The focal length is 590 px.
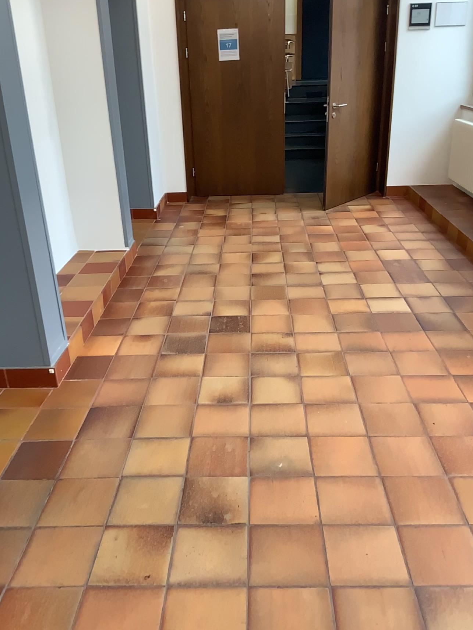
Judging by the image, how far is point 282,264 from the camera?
4493 millimetres

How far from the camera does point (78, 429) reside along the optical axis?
259cm

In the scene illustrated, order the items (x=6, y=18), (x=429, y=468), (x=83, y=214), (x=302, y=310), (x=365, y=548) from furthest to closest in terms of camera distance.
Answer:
(x=83, y=214)
(x=302, y=310)
(x=6, y=18)
(x=429, y=468)
(x=365, y=548)

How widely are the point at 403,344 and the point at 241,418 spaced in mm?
1122

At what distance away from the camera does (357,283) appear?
4074 millimetres

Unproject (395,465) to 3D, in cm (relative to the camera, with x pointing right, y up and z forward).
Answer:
(62, -59, 230)

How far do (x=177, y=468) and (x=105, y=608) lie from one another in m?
0.65

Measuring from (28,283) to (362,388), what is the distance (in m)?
1.65

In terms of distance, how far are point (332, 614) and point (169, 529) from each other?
2.01 feet

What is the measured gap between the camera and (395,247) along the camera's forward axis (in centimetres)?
477

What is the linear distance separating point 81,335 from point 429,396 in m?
1.92

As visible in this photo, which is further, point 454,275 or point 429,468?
point 454,275

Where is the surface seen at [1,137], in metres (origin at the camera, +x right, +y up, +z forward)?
(-1.01, 0.76, 2.51)

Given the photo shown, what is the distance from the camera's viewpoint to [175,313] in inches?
145

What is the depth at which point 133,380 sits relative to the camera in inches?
117

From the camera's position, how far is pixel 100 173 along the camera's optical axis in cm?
441

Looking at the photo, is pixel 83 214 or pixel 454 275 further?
pixel 83 214

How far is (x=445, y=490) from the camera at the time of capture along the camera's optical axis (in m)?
2.16

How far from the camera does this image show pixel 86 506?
84.2 inches

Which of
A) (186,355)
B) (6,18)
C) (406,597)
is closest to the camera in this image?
(406,597)

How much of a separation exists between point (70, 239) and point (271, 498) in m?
2.96

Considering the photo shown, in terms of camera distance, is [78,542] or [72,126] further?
[72,126]

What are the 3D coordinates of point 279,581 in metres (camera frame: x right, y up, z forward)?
(0.13, -0.82, 1.81)
